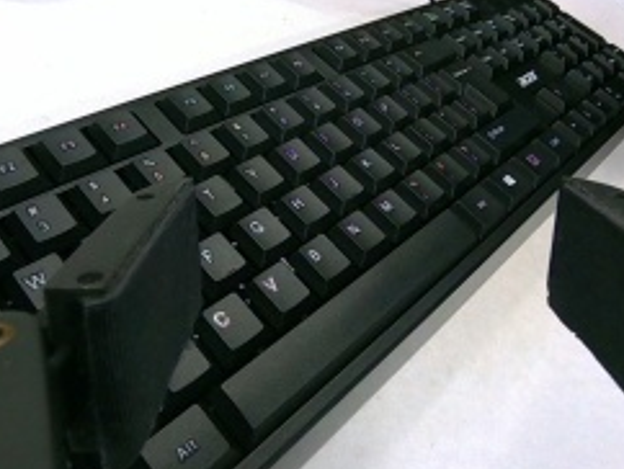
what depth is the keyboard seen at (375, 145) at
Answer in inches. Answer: The distance between the lens and the keyboard seen at (375, 145) is 9 inches.
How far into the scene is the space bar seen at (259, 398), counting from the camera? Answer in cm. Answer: The space bar seen at (259, 398) is at a depth of 15 centimetres.
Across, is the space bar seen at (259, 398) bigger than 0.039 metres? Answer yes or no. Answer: No.
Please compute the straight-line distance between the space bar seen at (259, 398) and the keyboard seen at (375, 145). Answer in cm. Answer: The straight-line distance between the space bar seen at (259, 398) and the keyboard seen at (375, 145) is 12 centimetres.
